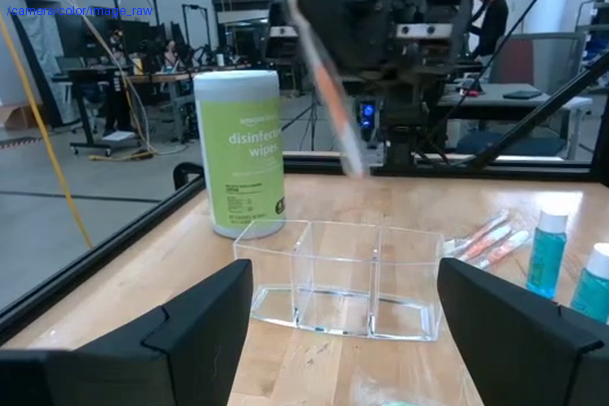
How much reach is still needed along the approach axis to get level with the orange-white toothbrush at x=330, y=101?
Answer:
around 17.9 centimetres
